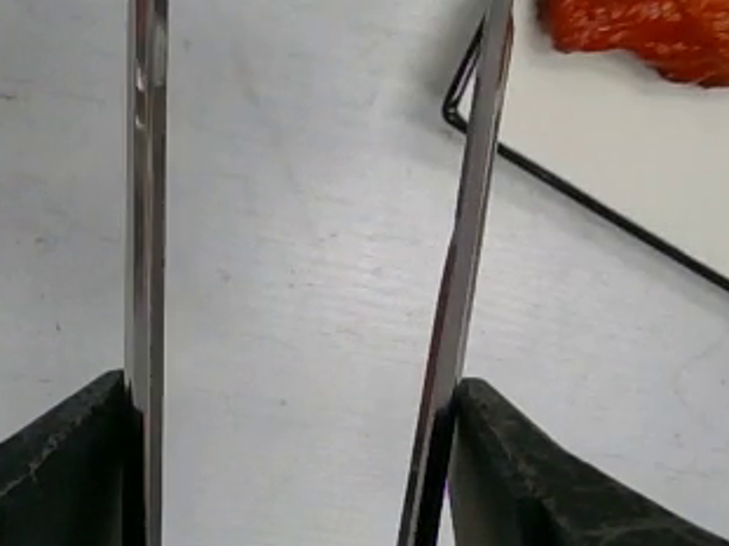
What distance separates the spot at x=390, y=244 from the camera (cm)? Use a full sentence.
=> The camera is separated from the spot at x=390, y=244 by 28.4 cm.
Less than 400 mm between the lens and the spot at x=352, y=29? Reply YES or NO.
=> YES
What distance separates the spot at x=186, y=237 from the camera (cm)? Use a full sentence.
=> The distance from the camera to the spot at x=186, y=237 is 27.6 cm.
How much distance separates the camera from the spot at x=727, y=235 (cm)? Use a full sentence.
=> Along the camera's viewing axis, the spot at x=727, y=235 is 28.3 cm out.
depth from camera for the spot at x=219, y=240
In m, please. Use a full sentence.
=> Measured from the camera, the spot at x=219, y=240 is 0.277 m away.
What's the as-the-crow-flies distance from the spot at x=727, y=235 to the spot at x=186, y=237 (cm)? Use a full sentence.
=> Between the spot at x=727, y=235 and the spot at x=186, y=237, the distance is 16.4 cm.
